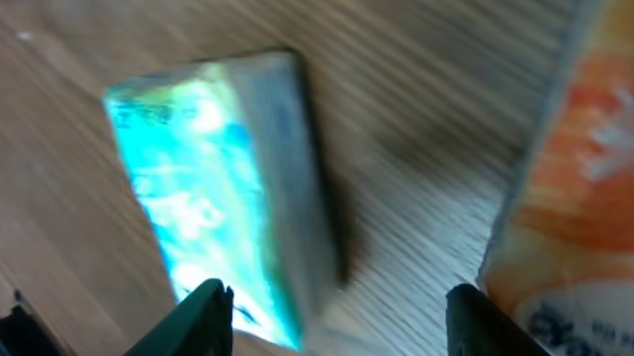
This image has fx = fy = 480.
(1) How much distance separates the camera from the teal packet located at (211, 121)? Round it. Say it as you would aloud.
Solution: eleven centimetres
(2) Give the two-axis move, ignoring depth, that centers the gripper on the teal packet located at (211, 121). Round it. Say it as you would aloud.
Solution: left: three centimetres and up: three centimetres
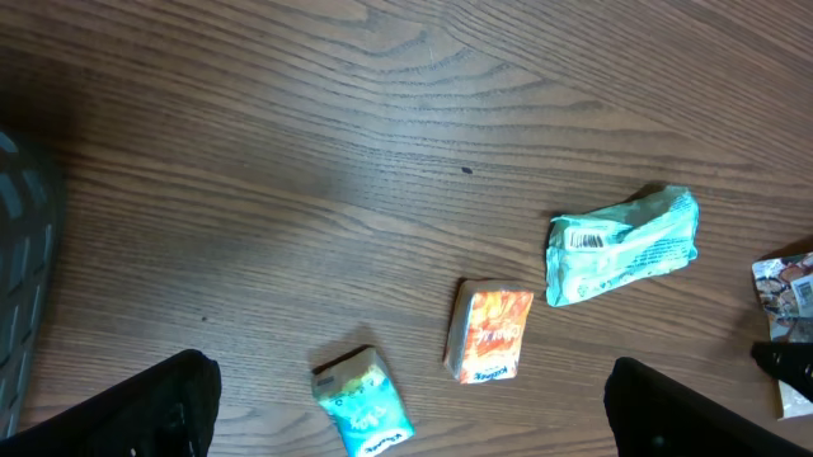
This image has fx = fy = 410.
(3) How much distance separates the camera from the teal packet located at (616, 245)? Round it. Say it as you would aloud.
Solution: thirty-one centimetres
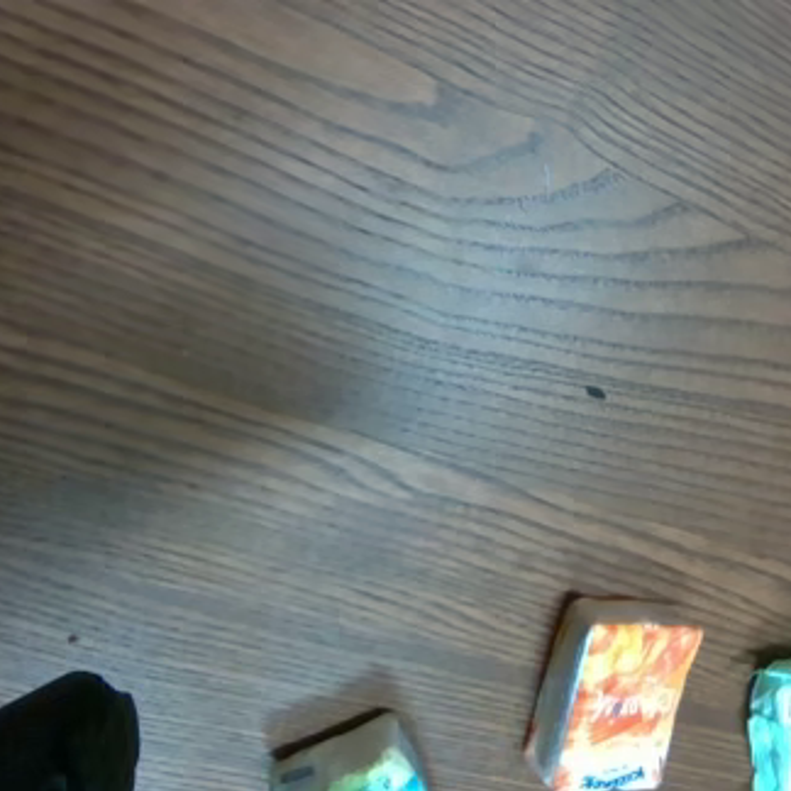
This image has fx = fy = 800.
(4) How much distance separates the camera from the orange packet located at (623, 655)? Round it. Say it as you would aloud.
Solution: thirty centimetres
